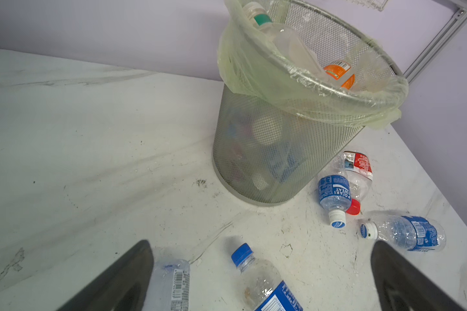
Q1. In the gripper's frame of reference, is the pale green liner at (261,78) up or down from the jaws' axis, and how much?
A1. Up: 1.0 inches.

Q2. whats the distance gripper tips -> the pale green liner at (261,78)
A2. 7.1 inches.

